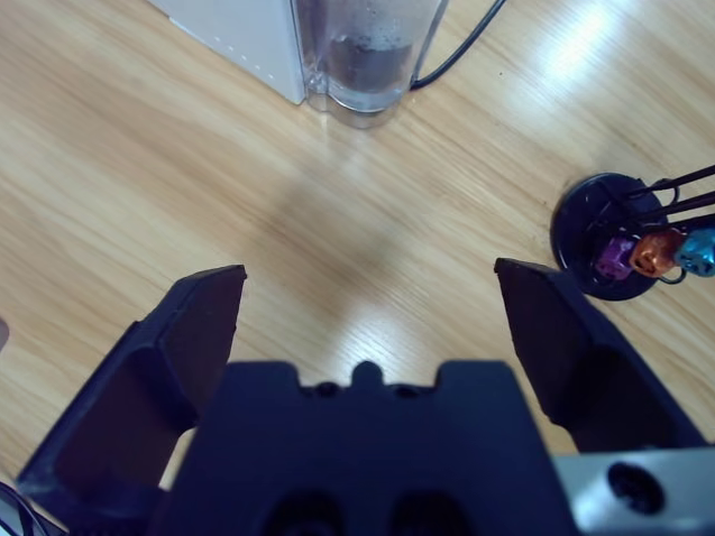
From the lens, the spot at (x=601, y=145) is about 30 centimeters away.
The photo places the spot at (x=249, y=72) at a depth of 28 centimeters.
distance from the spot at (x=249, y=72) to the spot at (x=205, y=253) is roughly 15 centimeters
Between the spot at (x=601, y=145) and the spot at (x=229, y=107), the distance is 32 centimeters.
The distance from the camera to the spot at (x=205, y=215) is 27 centimeters.
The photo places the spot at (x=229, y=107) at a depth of 28 centimeters.
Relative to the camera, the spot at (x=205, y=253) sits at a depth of 27 centimeters.
